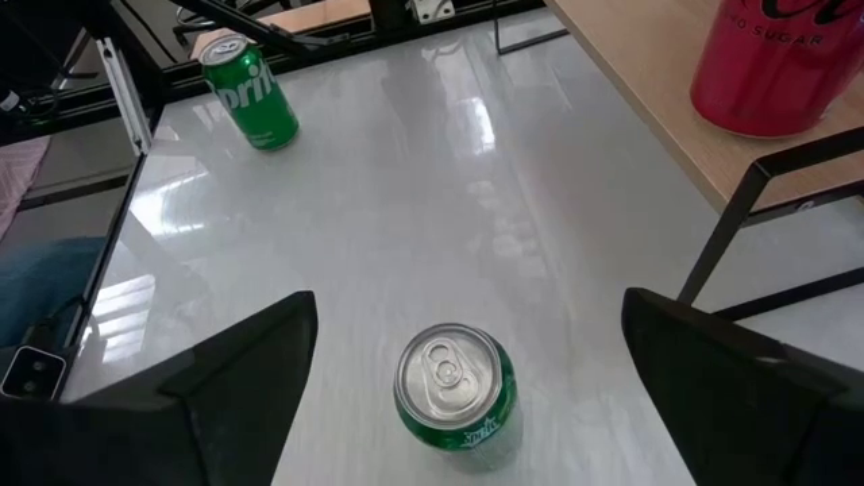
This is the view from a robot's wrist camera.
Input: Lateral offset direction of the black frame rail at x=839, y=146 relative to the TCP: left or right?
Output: right
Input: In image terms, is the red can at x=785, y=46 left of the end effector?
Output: No.
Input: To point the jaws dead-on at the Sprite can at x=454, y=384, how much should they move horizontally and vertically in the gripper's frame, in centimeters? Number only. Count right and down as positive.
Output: (0.2, 8.7)
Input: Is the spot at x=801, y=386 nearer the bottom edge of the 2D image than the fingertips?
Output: Yes.
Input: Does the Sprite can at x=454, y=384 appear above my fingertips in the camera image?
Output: No.
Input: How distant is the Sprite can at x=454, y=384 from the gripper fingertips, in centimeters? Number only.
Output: 12.1
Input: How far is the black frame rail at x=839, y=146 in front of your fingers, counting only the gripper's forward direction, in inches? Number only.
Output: 3.6
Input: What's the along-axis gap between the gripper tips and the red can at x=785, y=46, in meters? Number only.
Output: 0.114
